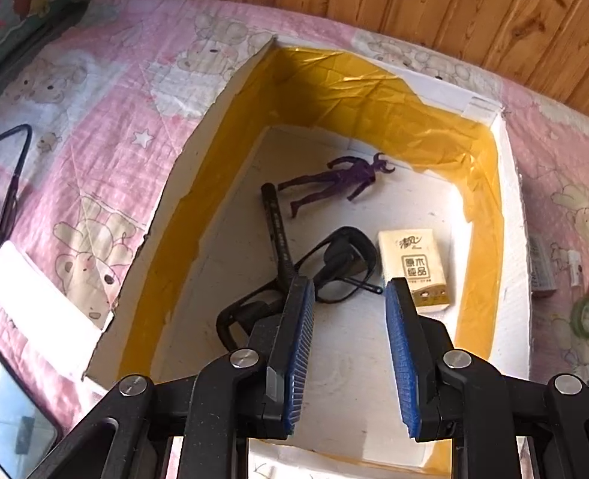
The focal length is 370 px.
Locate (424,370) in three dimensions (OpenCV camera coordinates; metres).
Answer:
(0.028, 0.030, 0.075)

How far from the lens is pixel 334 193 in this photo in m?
0.351

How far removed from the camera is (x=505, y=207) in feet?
0.800

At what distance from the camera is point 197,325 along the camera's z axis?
28.8 cm

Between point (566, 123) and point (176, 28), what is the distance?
2.117 feet

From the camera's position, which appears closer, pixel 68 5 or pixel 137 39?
pixel 137 39

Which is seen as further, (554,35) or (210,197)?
(554,35)

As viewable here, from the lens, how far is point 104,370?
0.170 m

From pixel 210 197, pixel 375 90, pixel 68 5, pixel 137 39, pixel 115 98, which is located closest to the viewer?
pixel 210 197

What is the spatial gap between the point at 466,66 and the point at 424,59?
74 mm

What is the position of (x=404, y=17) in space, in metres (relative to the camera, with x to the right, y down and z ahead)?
(0.163, -0.341, 0.478)

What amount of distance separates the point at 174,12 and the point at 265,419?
0.591 metres

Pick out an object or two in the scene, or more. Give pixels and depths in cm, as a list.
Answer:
- black pen [280,236]: 30.3 cm
- tape roll [587,316]: 30.9 cm
- tissue pack [415,269]: 29.8 cm
- open white box [514,251]: 21.9 cm

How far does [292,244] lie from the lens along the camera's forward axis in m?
0.331

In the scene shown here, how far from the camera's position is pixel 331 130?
36.9cm

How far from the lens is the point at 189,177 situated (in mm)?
242

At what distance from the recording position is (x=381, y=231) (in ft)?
1.041

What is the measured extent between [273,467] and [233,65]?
451 mm
